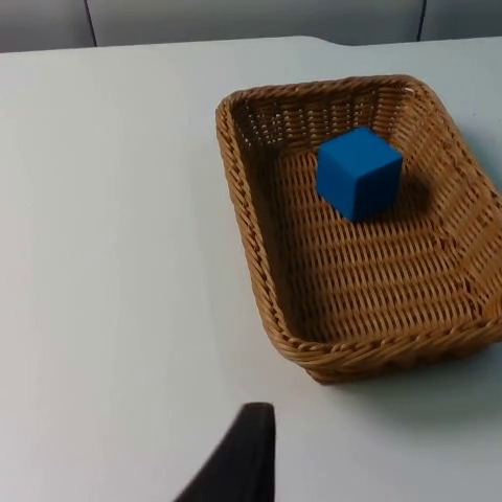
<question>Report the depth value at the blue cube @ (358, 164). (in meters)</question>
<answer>The estimated depth of the blue cube @ (358, 164) from the camera is 0.517 meters.</answer>
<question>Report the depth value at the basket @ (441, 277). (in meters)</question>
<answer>The estimated depth of the basket @ (441, 277) from the camera is 0.511 meters.</answer>
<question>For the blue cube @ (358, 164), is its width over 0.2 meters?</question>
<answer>No.</answer>
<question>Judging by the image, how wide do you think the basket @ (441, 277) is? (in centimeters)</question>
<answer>The basket @ (441, 277) is approximately 19.8 centimeters in width.</answer>
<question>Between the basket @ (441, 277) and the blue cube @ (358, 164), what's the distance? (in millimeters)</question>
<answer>The distance separating the basket @ (441, 277) and the blue cube @ (358, 164) is roughly 113 millimeters.</answer>
